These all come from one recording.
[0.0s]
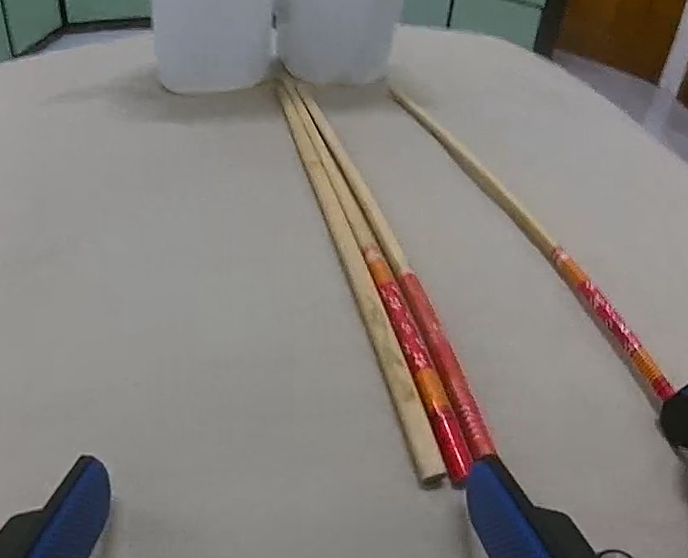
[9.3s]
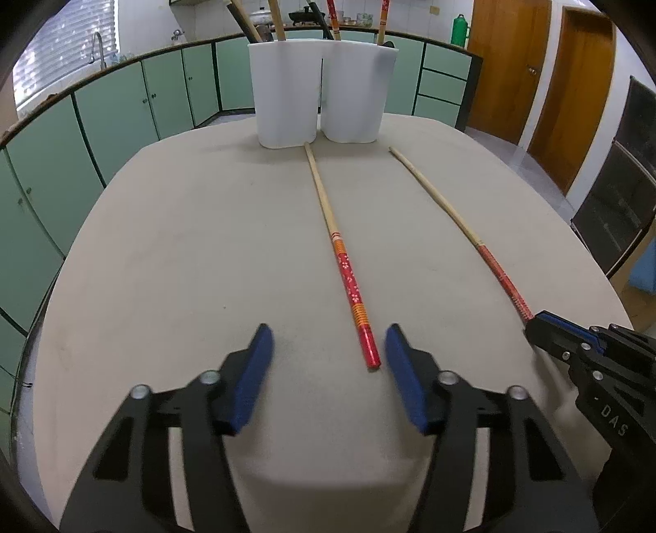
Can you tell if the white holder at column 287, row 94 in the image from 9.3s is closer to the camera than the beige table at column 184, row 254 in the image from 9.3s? No.
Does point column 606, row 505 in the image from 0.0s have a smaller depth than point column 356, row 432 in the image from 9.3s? No.
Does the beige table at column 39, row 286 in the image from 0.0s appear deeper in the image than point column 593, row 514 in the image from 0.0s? Yes.
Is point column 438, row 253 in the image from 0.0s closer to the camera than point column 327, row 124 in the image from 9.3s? Yes.
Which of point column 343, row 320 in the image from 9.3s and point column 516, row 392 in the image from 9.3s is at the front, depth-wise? point column 516, row 392 in the image from 9.3s
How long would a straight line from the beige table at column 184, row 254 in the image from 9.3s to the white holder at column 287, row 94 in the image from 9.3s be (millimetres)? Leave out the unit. 176
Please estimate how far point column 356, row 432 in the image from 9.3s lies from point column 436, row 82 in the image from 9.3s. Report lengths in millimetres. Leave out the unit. 2123
